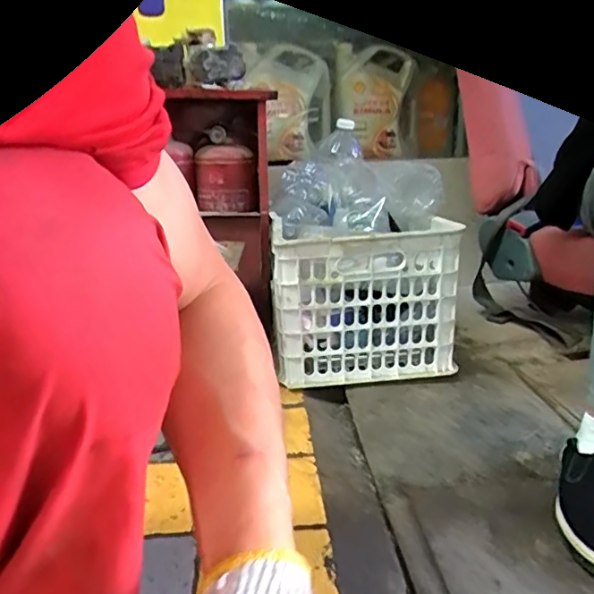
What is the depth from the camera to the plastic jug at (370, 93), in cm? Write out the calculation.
Edge pixels: (375, 45), (375, 158)
Real size across the line of sight ≈ 28.3 cm
Apparent size = 158 - 45 = 113 px
Focal length ≈ 540 px
Distance from the camera = focal length × real size / apparent size = 540 × 28.3 / 113 = 135.2 cm
